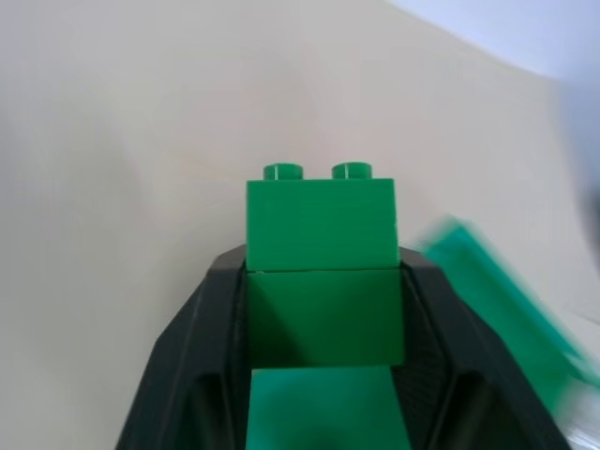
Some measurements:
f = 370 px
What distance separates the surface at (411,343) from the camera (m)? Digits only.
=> 0.070
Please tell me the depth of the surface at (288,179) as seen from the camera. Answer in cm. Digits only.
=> 8.5
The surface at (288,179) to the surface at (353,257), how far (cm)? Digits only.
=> 2.3
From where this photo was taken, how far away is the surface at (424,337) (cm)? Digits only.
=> 6.3
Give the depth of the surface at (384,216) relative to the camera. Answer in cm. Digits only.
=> 7.9
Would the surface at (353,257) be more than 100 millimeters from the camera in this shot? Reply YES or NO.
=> NO
